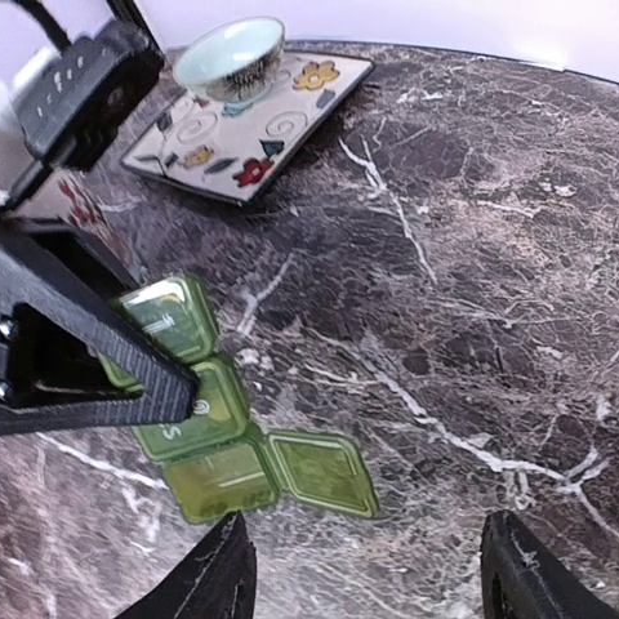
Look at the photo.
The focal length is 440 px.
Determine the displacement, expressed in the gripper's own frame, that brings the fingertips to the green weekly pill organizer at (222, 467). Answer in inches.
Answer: Left by 2.0 inches / down by 0.8 inches / forward by 1.6 inches.
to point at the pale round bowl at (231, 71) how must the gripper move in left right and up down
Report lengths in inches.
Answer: Left by 4.8 inches / up by 5.2 inches.
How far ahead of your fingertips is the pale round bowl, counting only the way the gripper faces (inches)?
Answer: About 13.1 inches.
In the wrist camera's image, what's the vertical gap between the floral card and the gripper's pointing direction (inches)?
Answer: Up by 2.3 inches.
